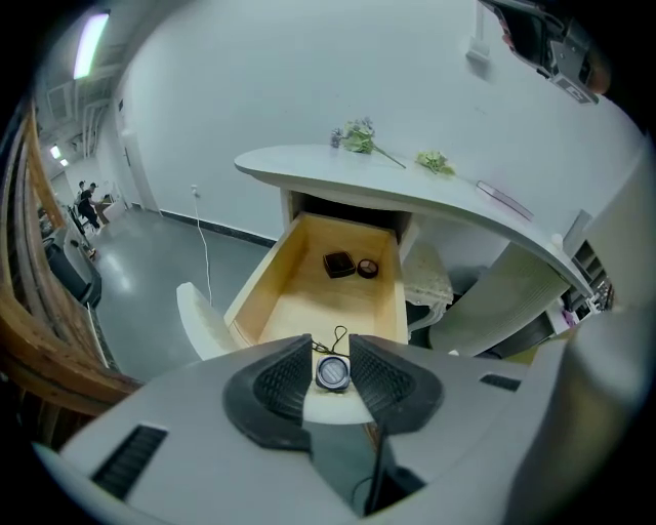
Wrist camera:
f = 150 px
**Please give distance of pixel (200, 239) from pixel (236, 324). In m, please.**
My estimate is 1.521 m.

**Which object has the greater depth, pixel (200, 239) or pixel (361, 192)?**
Pixel (200, 239) lies farther out.

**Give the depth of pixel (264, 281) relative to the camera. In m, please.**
0.234 m or so.

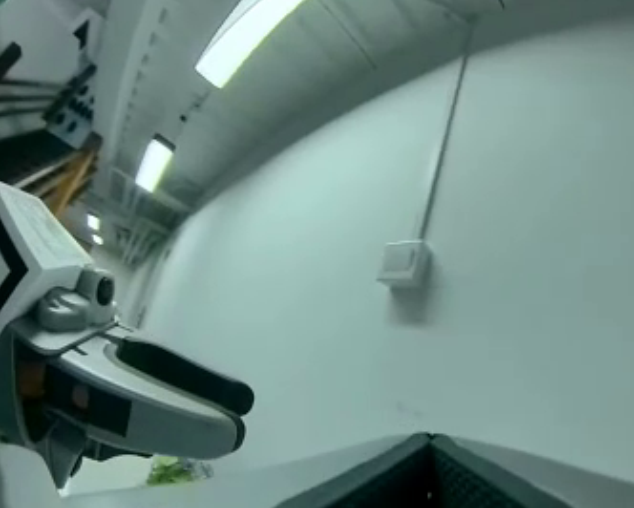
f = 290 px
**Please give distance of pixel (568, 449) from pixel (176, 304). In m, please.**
My estimate is 2.250 m.

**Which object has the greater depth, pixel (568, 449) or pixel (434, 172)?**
Pixel (434, 172) lies farther out.

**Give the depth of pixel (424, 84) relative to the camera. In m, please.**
0.902 m or so.

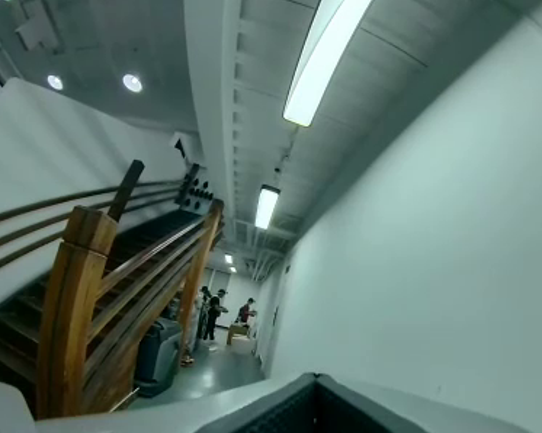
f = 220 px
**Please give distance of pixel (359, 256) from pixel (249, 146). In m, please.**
My estimate is 1.624 m.

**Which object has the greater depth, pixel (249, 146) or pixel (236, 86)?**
Pixel (249, 146) lies farther out.

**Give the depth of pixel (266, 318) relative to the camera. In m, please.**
3.516 m or so.

